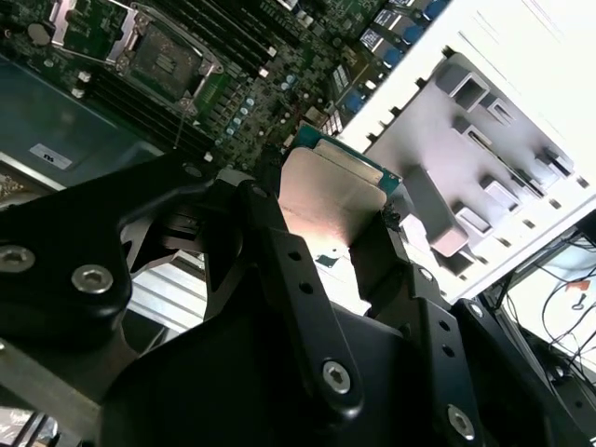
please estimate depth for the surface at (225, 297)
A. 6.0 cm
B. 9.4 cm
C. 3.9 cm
B.
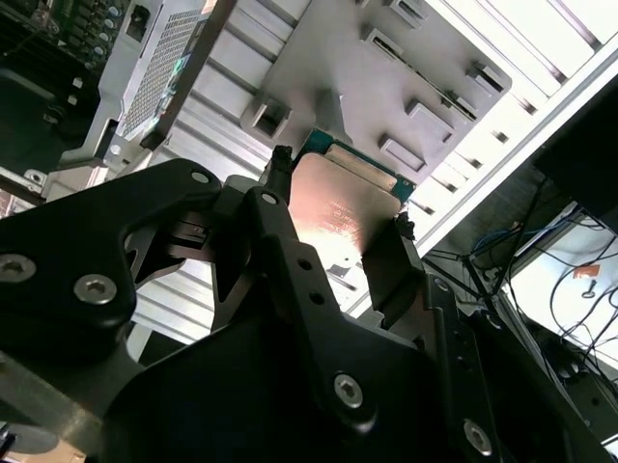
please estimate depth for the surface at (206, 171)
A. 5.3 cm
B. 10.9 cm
B.
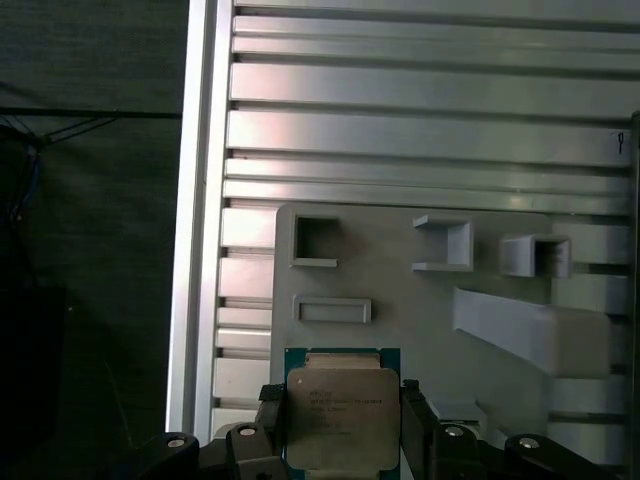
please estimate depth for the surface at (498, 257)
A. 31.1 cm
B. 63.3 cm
A.
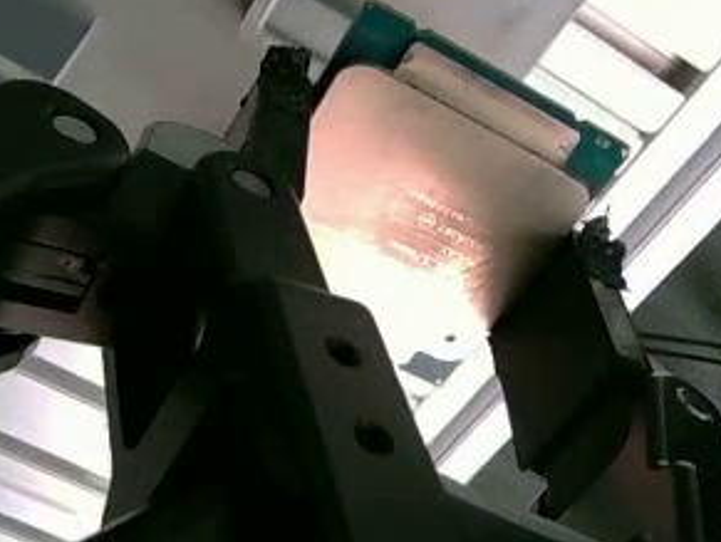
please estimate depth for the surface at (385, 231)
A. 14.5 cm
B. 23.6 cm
A.
